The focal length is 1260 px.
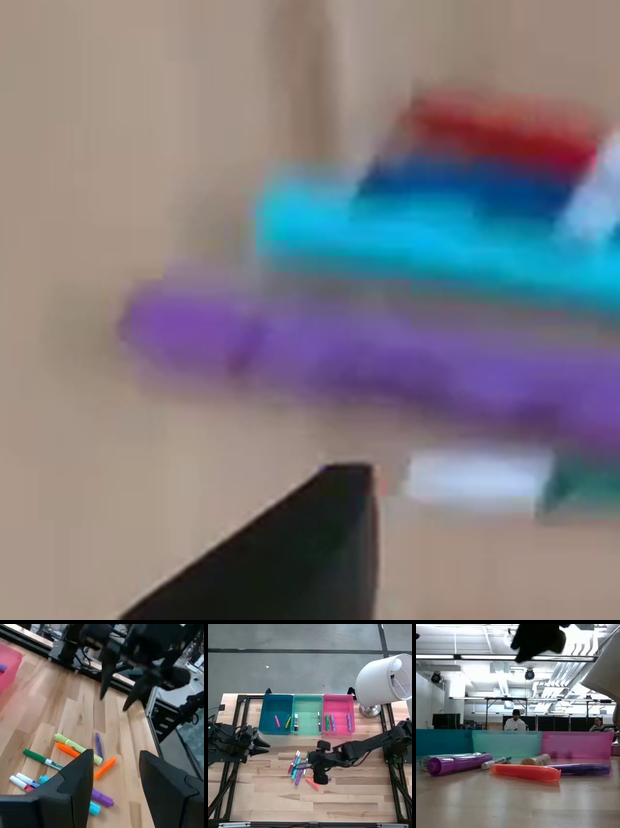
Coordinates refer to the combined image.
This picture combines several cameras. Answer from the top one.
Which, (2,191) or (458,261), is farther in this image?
(2,191)

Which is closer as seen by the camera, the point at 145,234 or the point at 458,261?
the point at 458,261

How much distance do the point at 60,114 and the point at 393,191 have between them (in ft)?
0.285

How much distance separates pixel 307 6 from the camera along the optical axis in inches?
12.49

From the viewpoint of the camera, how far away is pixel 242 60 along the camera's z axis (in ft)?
1.032

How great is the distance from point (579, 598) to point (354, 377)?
6.7cm

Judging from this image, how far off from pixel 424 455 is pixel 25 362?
93 mm

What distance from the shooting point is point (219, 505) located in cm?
27.9

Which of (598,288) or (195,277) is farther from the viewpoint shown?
(195,277)

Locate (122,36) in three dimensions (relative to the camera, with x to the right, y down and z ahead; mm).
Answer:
(-45, -68, 321)

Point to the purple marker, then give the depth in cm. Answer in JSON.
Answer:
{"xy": [393, 358], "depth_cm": 27.0}

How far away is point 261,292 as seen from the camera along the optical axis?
0.294m

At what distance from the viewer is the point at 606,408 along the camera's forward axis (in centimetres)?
26.1

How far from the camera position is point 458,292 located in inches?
11.27

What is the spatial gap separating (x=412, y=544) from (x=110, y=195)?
0.110 m

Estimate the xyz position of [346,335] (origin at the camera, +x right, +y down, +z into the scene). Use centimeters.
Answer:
(0.9, 0.5, 27.2)

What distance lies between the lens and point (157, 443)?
286 millimetres

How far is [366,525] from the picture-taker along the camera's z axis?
9.7 centimetres
